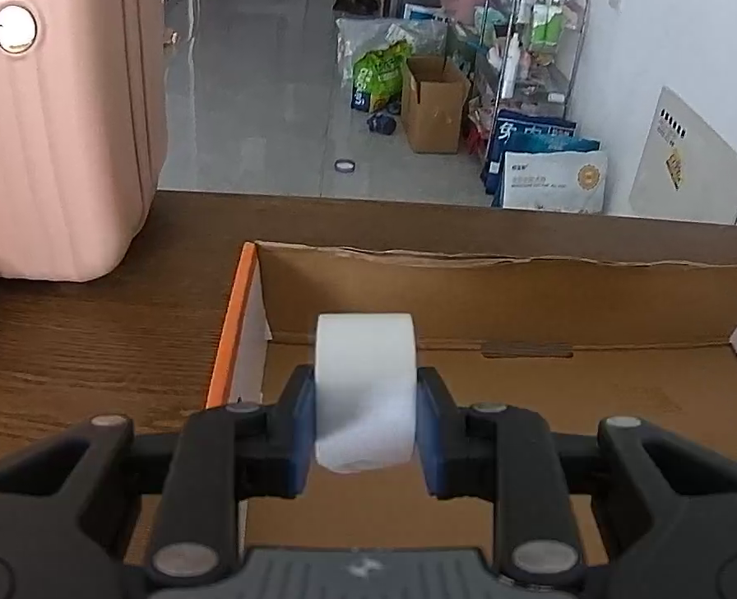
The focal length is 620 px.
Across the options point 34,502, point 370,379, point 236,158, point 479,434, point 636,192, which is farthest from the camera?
point 236,158

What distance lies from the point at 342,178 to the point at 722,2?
1.339 m

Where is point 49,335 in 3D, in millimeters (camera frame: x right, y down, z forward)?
(-190, 26, 334)

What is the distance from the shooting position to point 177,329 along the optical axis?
1.155 ft

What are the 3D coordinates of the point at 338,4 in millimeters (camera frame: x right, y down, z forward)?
(-194, -1877, 3611)

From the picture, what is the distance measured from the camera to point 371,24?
2452mm

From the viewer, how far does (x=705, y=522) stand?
64 millimetres

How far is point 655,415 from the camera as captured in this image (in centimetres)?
32.8

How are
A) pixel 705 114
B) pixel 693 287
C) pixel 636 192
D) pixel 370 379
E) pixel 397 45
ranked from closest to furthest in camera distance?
pixel 370 379
pixel 693 287
pixel 705 114
pixel 636 192
pixel 397 45

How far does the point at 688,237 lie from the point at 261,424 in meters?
0.477

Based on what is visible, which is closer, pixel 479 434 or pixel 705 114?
pixel 479 434

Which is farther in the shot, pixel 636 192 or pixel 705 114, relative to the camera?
pixel 636 192

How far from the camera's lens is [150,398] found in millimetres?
311

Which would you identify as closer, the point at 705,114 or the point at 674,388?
the point at 674,388

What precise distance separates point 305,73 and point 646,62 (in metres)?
1.771

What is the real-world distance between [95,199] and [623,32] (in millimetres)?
1593

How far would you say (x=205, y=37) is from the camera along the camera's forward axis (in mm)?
3086

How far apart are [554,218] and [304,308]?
24.4 centimetres

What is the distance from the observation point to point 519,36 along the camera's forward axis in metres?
1.726

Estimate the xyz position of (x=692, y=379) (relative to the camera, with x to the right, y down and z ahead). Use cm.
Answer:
(20.3, 5.5, 34.9)

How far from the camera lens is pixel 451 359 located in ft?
1.157

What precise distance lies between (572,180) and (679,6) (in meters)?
0.564

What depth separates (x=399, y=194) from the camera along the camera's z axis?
77.75 inches
